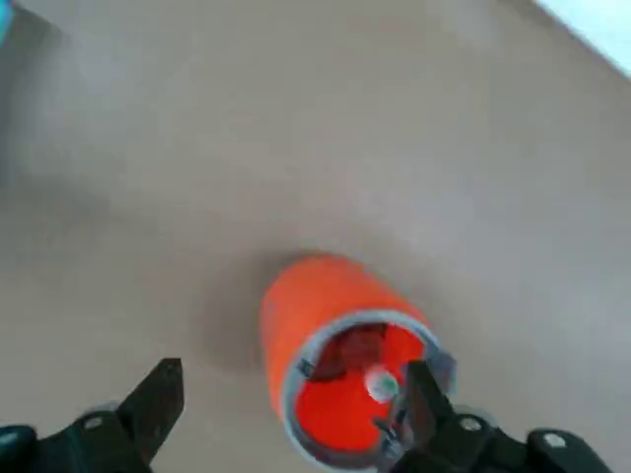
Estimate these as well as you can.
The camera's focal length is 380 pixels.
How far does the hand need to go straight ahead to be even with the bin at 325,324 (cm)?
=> 18.1
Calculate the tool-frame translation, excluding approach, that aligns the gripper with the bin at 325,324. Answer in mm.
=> right by 13; down by 46
